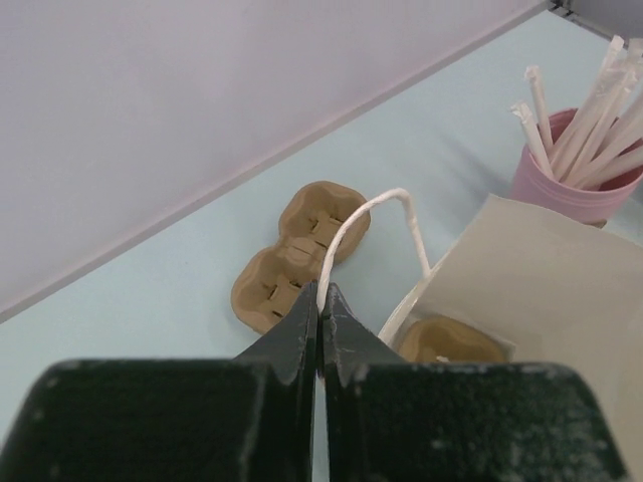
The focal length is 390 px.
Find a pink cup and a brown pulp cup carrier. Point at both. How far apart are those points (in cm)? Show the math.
Pink cup: at (586, 206), depth ≈ 36.6 cm
Brown pulp cup carrier: at (266, 288), depth ≈ 49.7 cm
Gap across the image ≈ 33.3 cm
Depth gap = 49.7 − 36.6 = 13.1 cm
Straight-line distance = √(gap across the image² + depth gap²) = √(33.3² + 13.1²) = 35.8 cm
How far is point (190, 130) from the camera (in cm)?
55.7
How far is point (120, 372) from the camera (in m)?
0.034
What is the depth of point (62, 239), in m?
0.577
